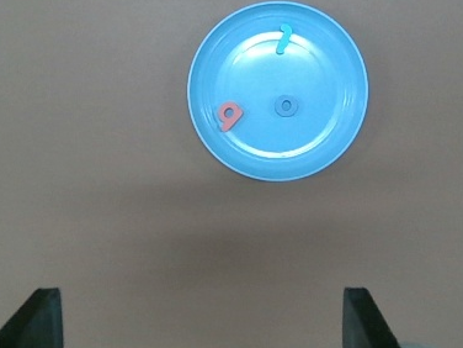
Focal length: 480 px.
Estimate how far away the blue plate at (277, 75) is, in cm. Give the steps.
Physical size ≈ 19.8 cm
Opposite edges: (187, 91), (367, 91)
Size in pixels = 367 - 187 = 180 px
Depth = focal length · physical size / size in pixels = 480 · 19.8 / 180 = 52.8 cm
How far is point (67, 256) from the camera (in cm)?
57.4
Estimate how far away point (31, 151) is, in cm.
56.3
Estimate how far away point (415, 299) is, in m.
0.57
